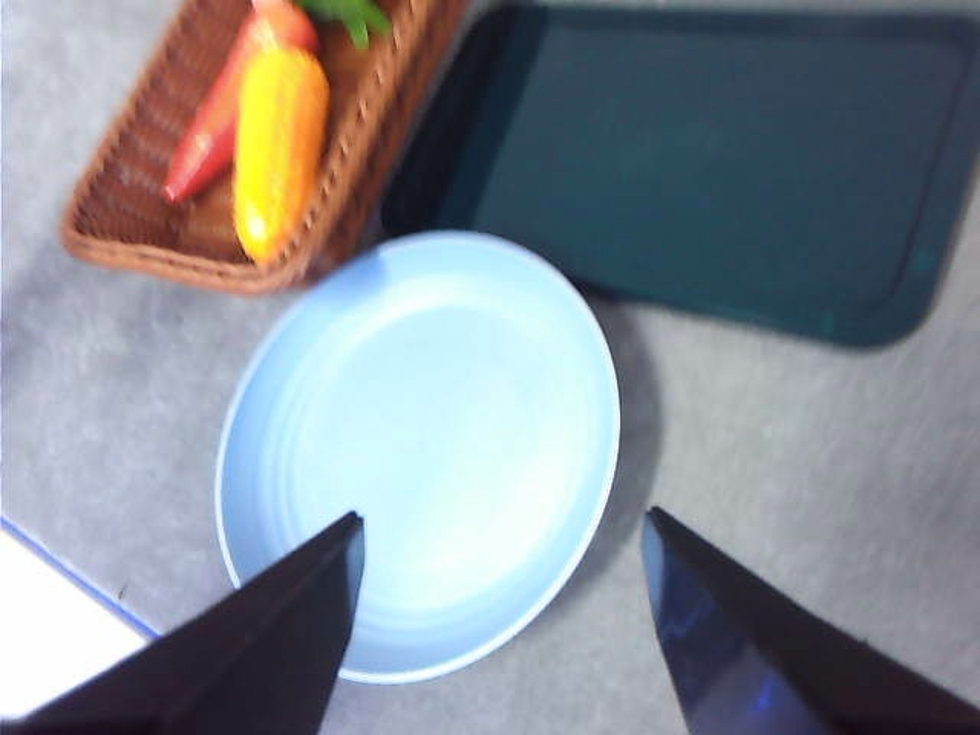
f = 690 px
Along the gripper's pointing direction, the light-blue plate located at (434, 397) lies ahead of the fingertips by 19.9cm.
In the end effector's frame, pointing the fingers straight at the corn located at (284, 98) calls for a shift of 11.8cm left and 7.1cm up.
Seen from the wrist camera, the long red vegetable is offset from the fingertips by 13.4cm left.
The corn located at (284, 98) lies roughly 32.8cm from the fingertips.
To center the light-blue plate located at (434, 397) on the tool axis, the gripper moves 3.3cm left and 6.2cm down.
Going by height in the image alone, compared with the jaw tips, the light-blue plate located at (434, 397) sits higher.
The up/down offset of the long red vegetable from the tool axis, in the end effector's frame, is 11.2cm up.
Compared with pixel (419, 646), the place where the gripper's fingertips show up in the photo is higher.
